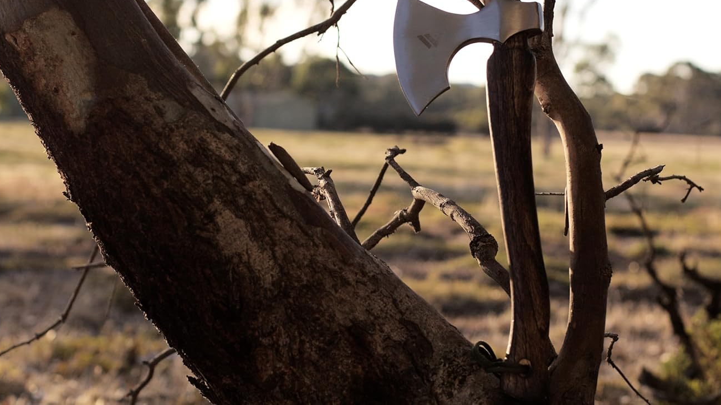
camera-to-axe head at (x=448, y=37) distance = 107.6 centimeters
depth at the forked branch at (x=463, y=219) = 124.3 centimeters
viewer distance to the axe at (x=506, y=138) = 101.9 centimeters
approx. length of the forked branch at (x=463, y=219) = 21.5 centimeters
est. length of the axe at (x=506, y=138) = 36.6 centimeters
